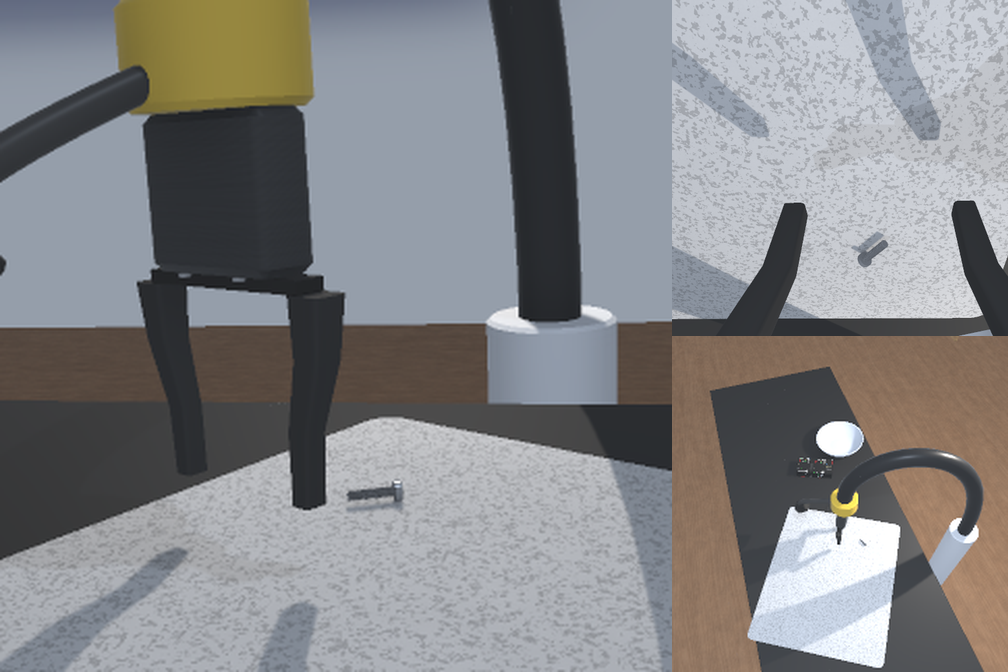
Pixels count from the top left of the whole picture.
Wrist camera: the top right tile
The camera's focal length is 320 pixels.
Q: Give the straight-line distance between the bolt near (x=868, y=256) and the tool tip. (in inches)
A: 3.0
